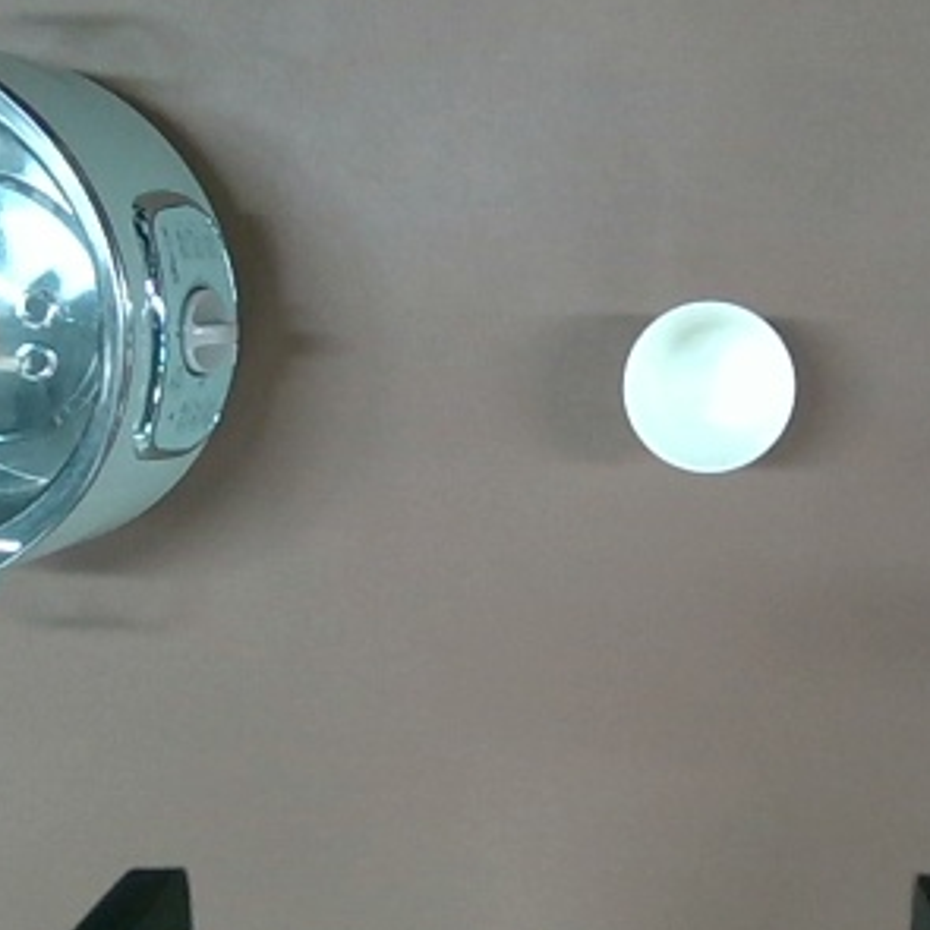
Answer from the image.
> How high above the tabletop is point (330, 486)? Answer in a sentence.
Its height is 0.0 inches.
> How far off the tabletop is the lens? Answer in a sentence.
It's 24.9 inches up.
